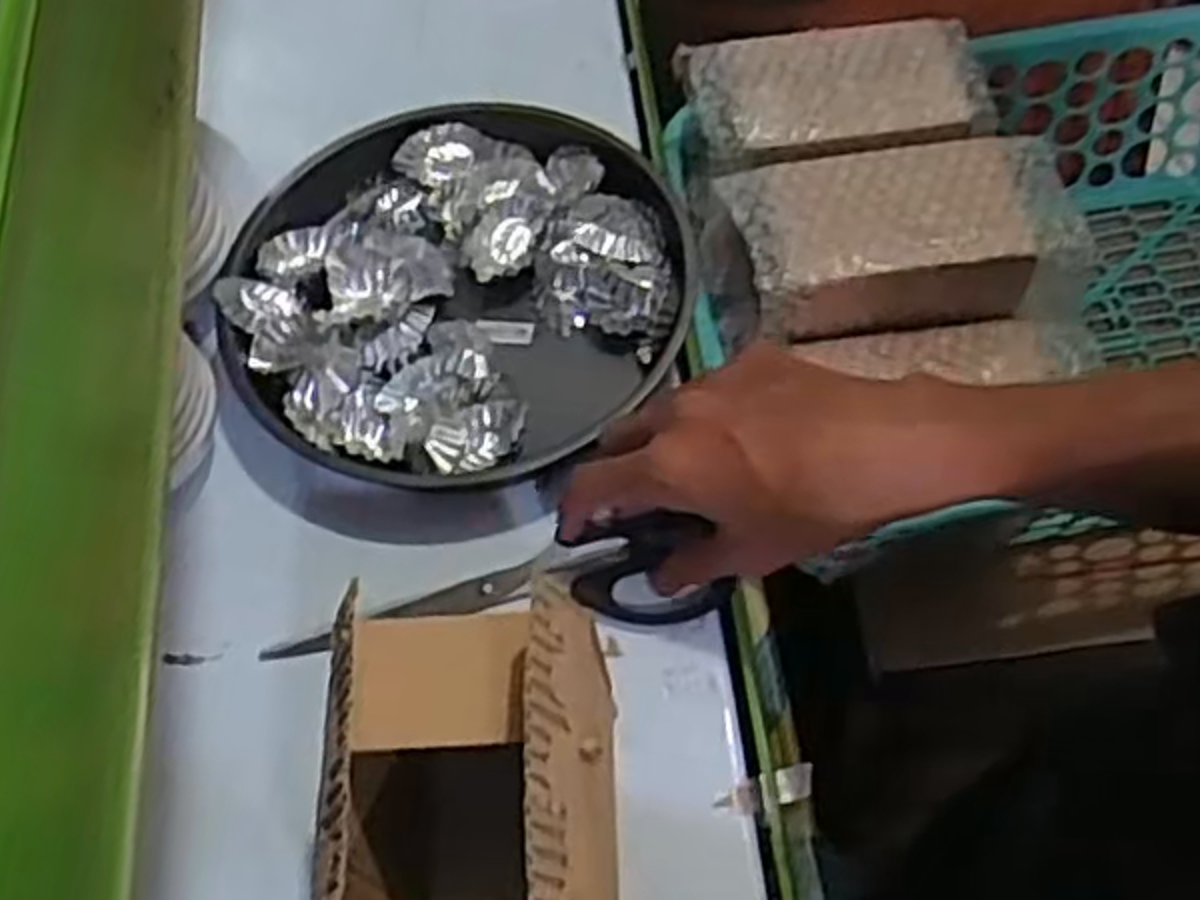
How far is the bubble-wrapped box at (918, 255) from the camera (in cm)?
62.7
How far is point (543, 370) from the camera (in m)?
0.541
